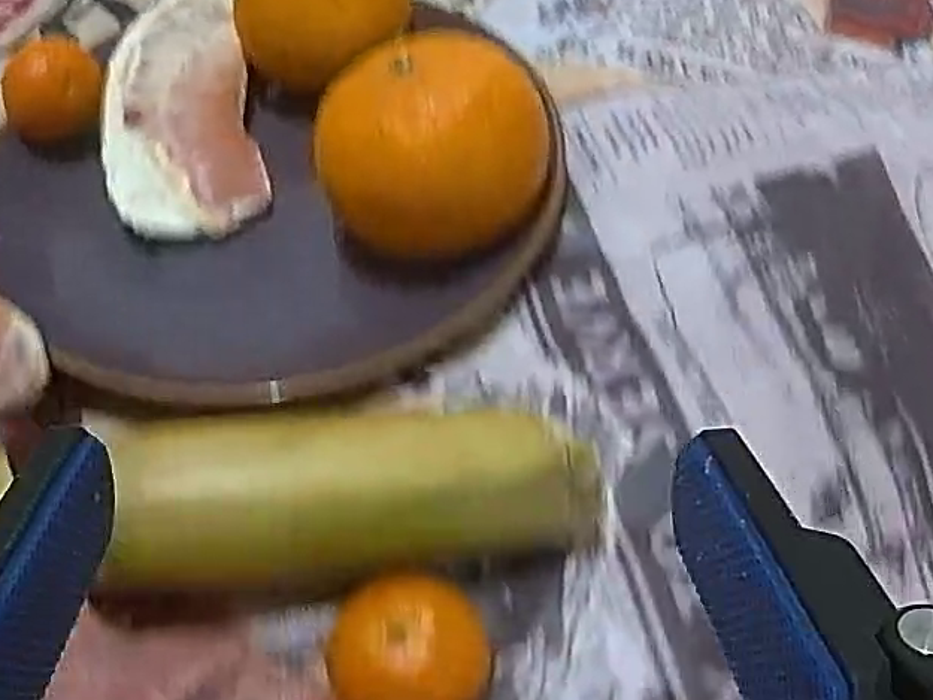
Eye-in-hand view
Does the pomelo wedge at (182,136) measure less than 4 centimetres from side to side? nope
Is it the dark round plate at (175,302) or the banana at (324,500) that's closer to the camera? the banana
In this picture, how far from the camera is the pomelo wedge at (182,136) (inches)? approx. 11.8 inches
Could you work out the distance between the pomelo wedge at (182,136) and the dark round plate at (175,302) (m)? approx. 0.059 metres
